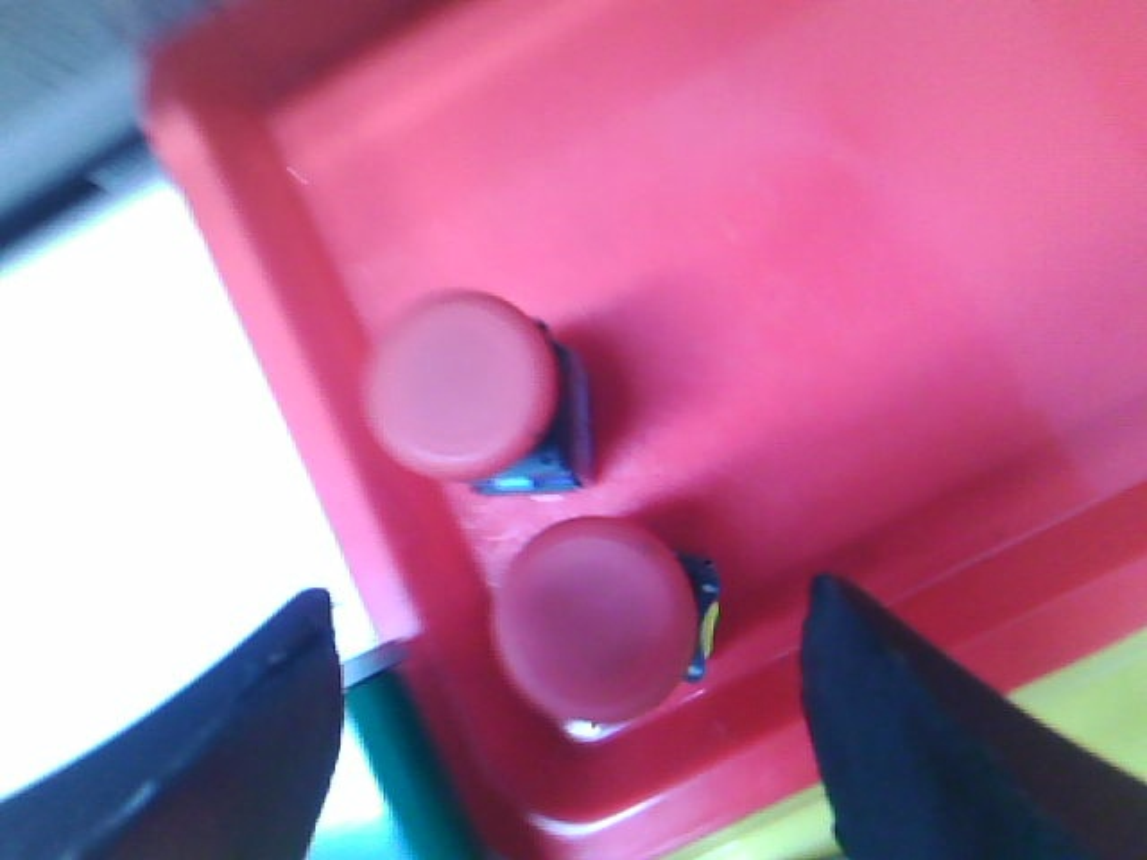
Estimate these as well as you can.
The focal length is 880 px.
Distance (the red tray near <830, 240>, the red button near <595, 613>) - 13.0 centimetres
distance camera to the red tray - 23.8 centimetres
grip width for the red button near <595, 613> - 3.8 centimetres
